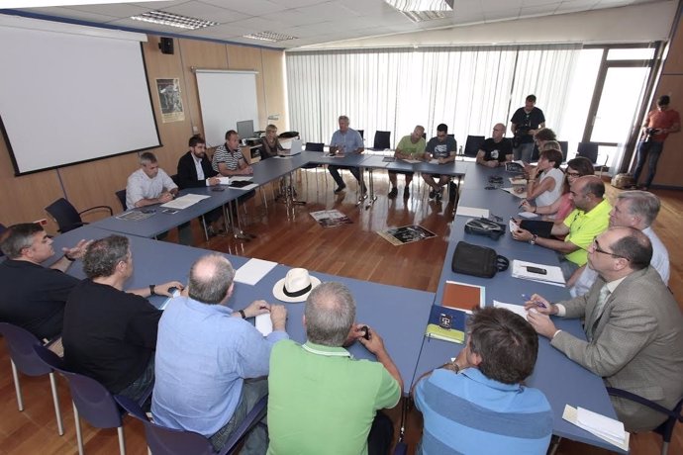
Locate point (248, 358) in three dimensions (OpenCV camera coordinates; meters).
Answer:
(-0.41, 0.58, 1.56)

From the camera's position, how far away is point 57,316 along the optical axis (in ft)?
7.20

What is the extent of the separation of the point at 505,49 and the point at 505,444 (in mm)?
8199

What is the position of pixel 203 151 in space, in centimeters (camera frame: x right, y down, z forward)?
(-188, -103, 486)

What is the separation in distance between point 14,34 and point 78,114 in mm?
1057

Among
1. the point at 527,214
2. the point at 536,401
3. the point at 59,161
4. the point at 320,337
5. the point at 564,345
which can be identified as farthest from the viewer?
the point at 59,161

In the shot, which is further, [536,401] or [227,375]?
[227,375]

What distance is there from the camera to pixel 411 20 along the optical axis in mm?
6242

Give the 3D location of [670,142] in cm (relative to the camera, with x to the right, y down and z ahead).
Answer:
(655, -168, 709)

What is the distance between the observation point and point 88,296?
67.7 inches

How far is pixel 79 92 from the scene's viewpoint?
4.88 m

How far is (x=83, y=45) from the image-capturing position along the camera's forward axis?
4.82m

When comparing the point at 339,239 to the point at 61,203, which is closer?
the point at 61,203

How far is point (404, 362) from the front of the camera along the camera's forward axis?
171cm

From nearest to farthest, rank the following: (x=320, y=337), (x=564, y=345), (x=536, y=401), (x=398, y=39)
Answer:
(x=536, y=401), (x=320, y=337), (x=564, y=345), (x=398, y=39)

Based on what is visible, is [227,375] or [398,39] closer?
[227,375]

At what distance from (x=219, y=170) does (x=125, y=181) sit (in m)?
1.61

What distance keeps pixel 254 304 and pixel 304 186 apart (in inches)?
231

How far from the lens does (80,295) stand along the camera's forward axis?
1.74 meters

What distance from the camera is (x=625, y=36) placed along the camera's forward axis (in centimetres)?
690

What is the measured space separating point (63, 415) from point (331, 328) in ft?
7.64

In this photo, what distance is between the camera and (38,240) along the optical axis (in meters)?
2.29

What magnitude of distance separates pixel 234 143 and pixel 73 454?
4286mm
